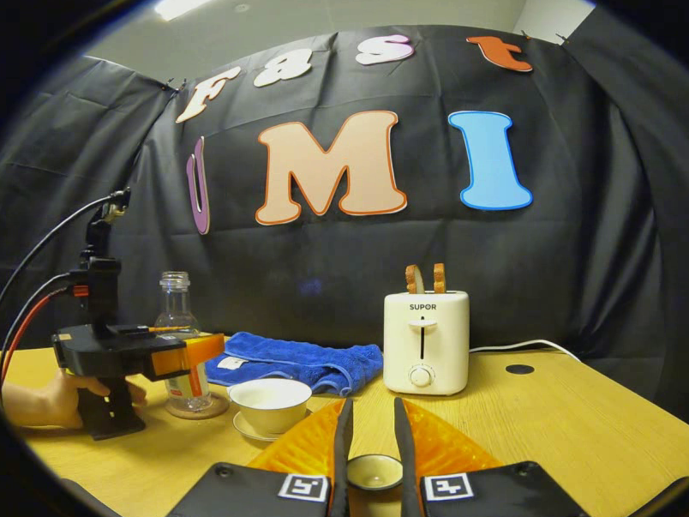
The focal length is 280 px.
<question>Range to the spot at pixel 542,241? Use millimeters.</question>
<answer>around 473 mm</answer>
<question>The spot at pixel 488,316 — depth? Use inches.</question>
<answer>around 20.5 in</answer>
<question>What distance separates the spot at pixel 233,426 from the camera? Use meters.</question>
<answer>around 0.257 m</answer>
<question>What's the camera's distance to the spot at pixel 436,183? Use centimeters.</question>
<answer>around 56.5 cm</answer>
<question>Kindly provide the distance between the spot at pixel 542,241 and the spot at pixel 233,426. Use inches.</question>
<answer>around 26.5 in</answer>
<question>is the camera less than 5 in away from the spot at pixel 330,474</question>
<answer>yes</answer>
